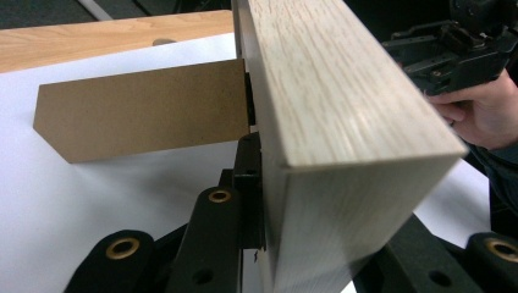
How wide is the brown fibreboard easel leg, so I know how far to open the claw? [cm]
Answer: about 5.6 centimetres
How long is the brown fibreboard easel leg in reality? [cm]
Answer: about 15.8 centimetres
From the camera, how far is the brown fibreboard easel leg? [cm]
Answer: about 18.6 centimetres
